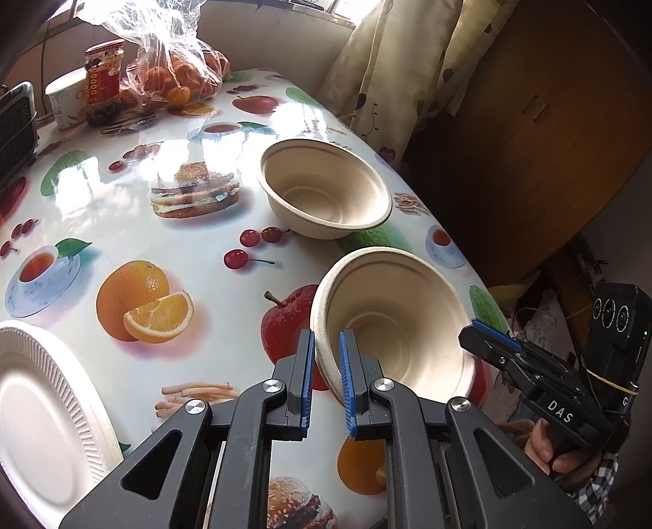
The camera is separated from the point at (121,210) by 171 millimetres.
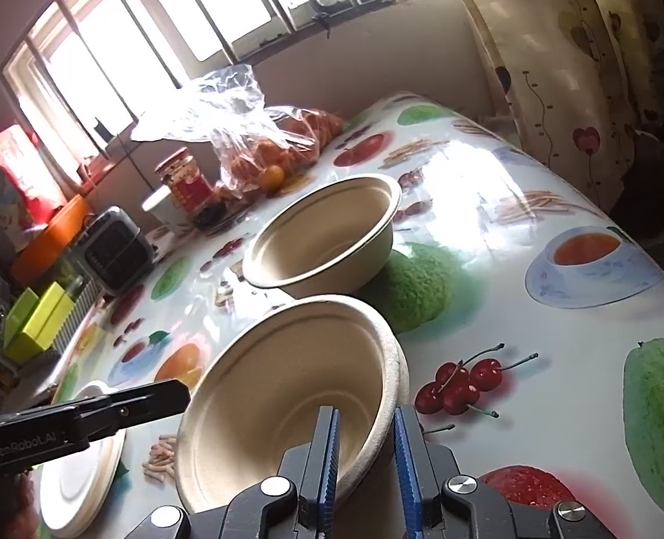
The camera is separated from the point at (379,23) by 613 millimetres.
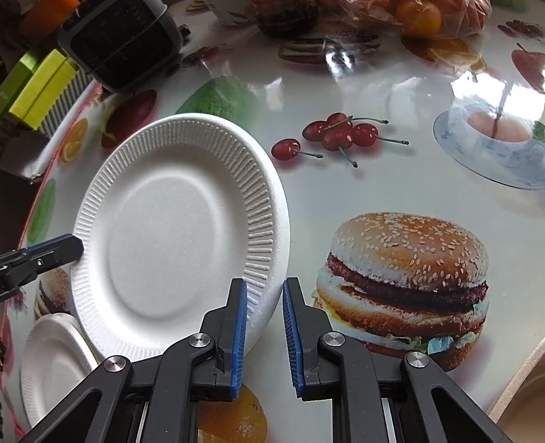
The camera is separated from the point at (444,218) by 129 millimetres.
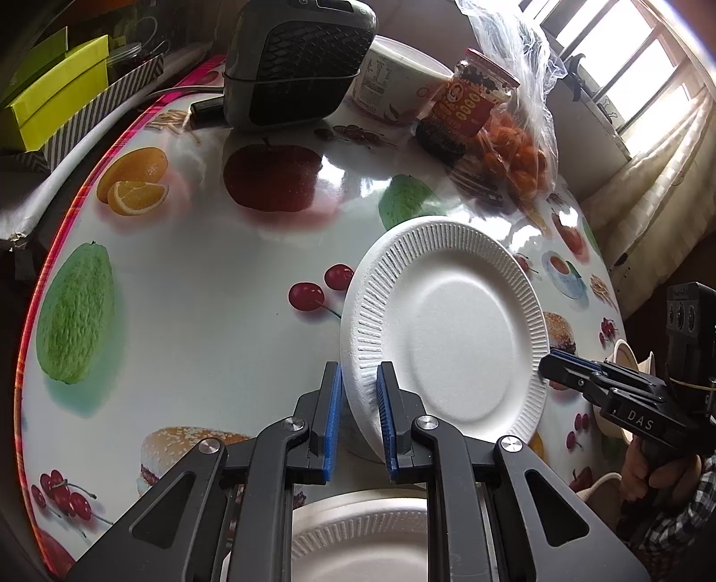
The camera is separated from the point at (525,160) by 269 millimetres.
